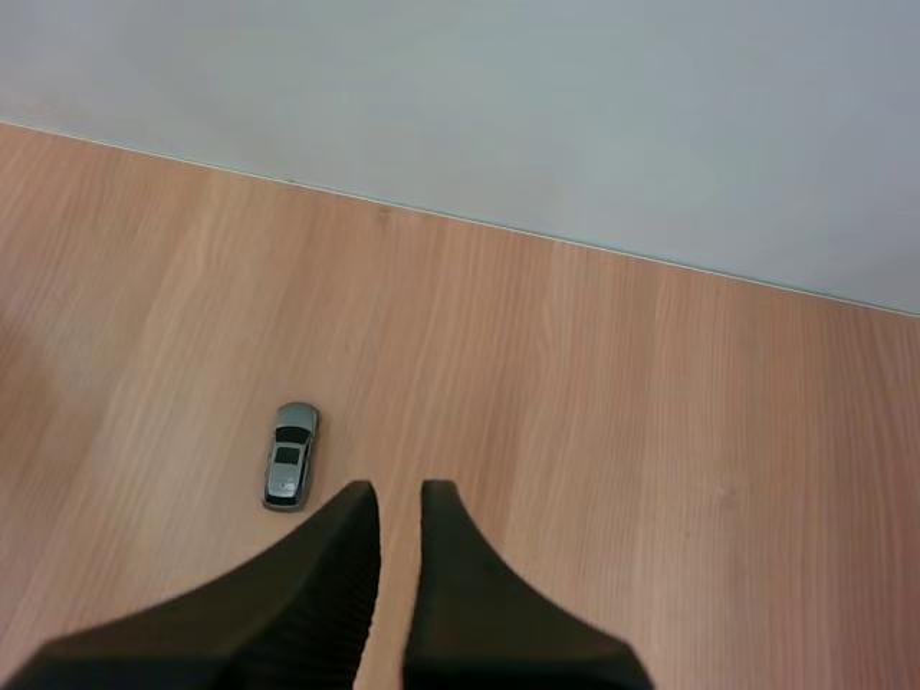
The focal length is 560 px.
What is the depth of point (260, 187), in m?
0.425
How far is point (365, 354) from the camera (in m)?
0.385
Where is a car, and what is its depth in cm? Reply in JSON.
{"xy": [298, 417], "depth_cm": 35.1}
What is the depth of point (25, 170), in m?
0.415
